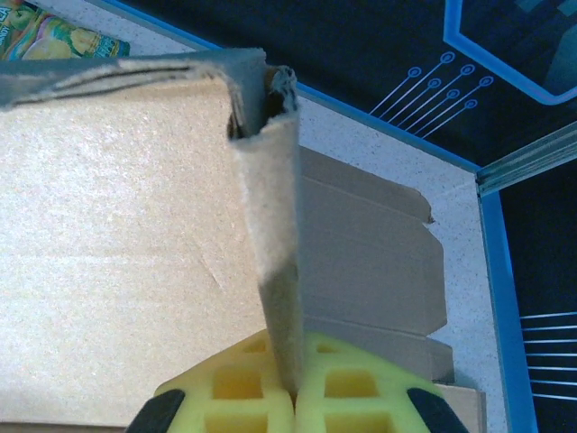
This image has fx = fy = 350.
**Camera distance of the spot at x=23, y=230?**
The camera sees the spot at x=23, y=230 at a depth of 12.4 cm.

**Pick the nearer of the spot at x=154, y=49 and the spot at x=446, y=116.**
The spot at x=154, y=49 and the spot at x=446, y=116 differ in depth, and the closer of them is the spot at x=154, y=49.

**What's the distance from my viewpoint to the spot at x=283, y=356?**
The image puts the spot at x=283, y=356 at a depth of 6.5 cm.

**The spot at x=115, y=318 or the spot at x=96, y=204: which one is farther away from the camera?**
Measured from the camera, the farther of the spot at x=115, y=318 and the spot at x=96, y=204 is the spot at x=115, y=318.

